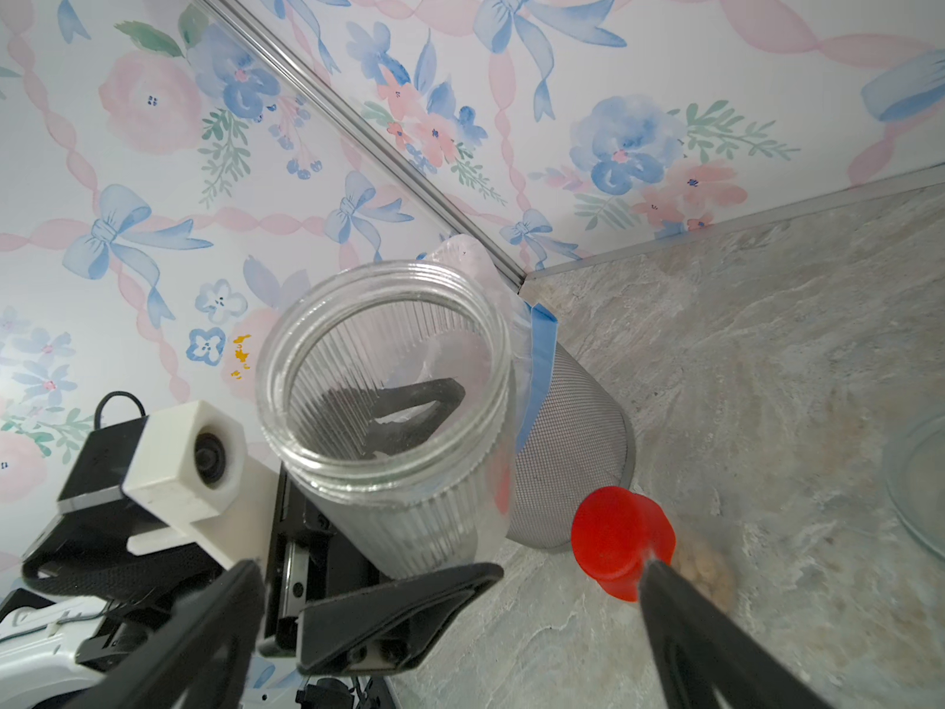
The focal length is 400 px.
The gripper won't move. Which way, right or left in this image, does the red-lidded jar at pixel (619, 540) have to travel to get in line with it?
=> Left
Are the parallel jaws to the right of the bin at pixel (577, 441)? Yes or no?
=> No
